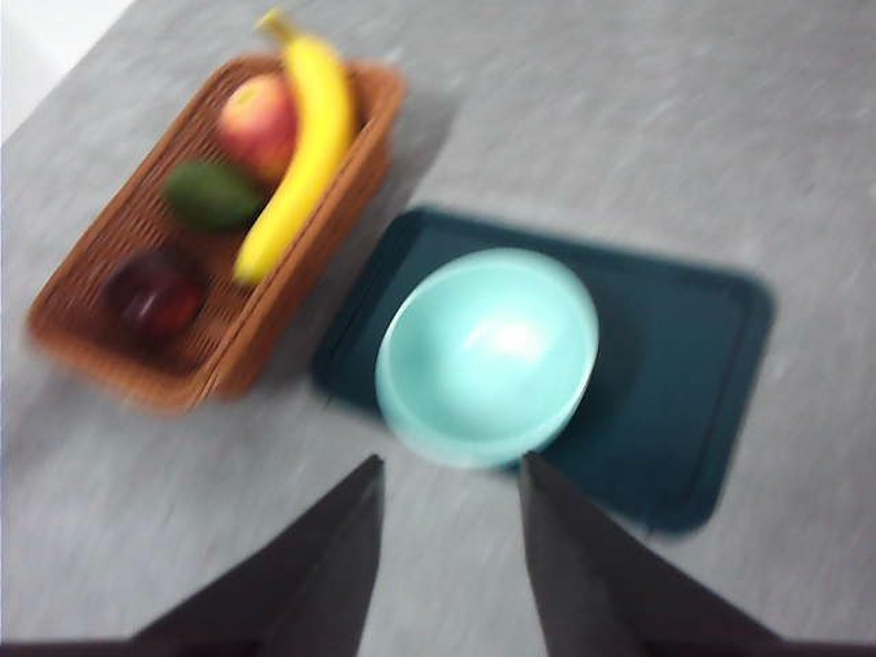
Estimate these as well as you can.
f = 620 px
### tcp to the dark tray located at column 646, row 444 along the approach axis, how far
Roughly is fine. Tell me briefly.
Looks like 19 centimetres.

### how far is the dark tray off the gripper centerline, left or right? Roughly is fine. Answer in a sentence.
It comes to 11 centimetres right.

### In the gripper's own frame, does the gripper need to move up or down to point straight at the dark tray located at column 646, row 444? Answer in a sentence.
You'd move down.

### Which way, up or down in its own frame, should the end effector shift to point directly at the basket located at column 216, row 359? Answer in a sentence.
It's down.

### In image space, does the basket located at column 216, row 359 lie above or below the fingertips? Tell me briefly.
The basket located at column 216, row 359 appears above the fingertips in the photo.

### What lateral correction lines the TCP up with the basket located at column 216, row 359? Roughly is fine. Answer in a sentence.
It comes to 14 centimetres left.

